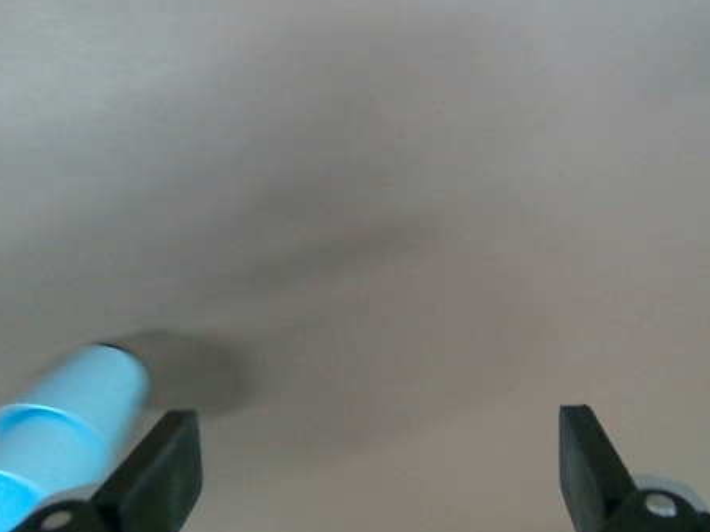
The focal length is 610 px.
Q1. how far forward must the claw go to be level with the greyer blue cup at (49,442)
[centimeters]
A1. 18.8cm

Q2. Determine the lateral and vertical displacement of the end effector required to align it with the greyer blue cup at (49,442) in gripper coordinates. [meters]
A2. left: 0.211m, down: 0.113m

